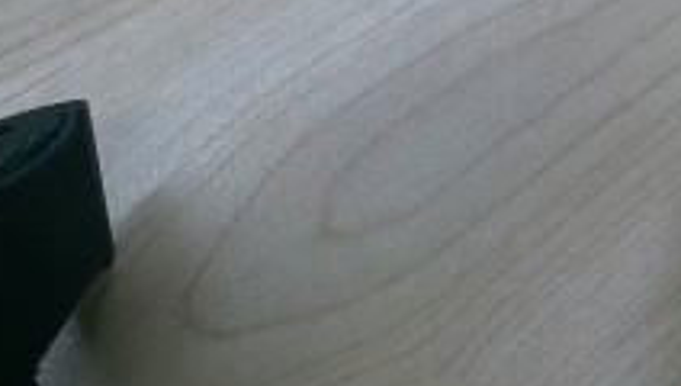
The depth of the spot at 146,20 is 4 inches.
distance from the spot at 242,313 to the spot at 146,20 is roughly 2 inches
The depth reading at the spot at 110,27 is 4 inches.
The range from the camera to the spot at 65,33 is 4 inches.
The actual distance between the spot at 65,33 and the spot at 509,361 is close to 3 inches.
